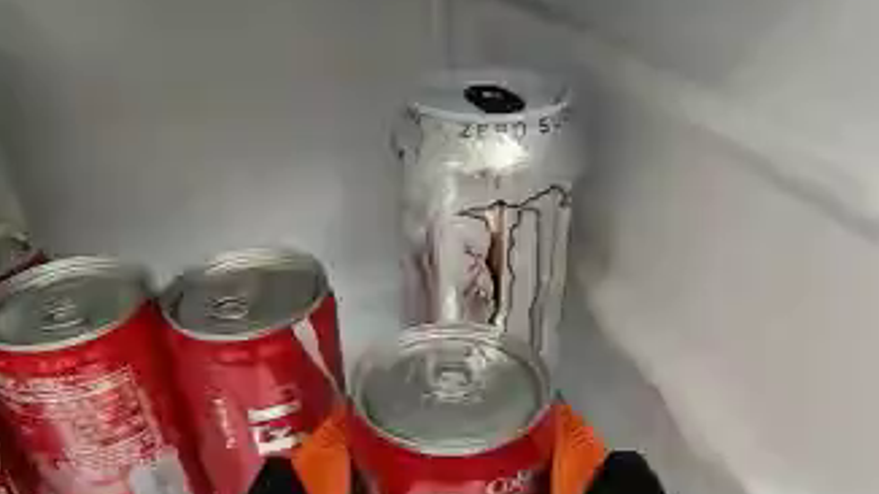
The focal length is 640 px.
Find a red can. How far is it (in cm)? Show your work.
Location: (252, 365)
Edge pixels: (183, 396), (340, 348)
Apparent size = √((340 - 183)² + (396 - 348)²) = 164 px
Actual size ≈ 5.2 cm
Distance from the camera = focal length · actual size / apparent size = 640 · 5.2 / 164 = 20.3 cm
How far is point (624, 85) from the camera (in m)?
0.210
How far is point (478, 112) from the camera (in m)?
0.199
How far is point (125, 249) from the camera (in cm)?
36.6
